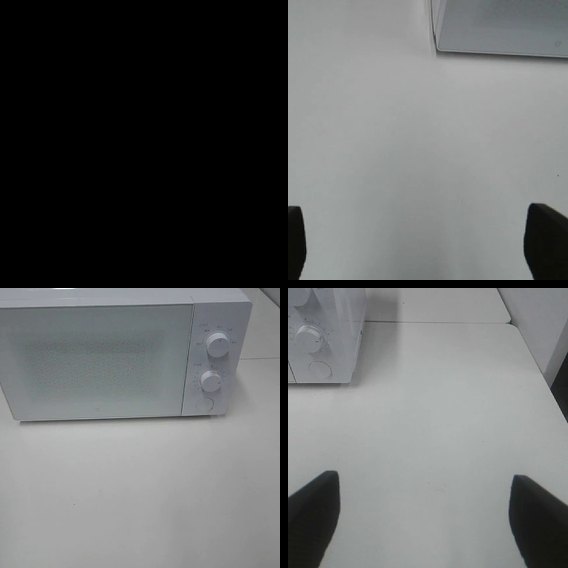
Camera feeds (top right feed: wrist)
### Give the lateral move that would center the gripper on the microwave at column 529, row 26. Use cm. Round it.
About 15 centimeters to the right, I think.

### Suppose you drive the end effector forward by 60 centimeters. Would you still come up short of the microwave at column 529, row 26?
nope

